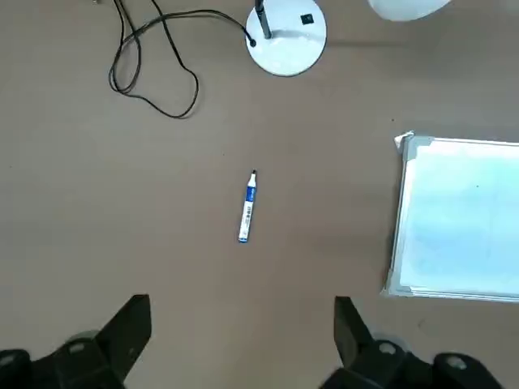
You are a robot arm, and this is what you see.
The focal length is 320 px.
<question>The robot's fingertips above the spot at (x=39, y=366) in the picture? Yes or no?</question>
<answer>yes</answer>
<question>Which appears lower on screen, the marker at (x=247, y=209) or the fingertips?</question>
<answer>the fingertips</answer>
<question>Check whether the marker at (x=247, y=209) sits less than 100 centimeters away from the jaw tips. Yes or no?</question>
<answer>yes</answer>
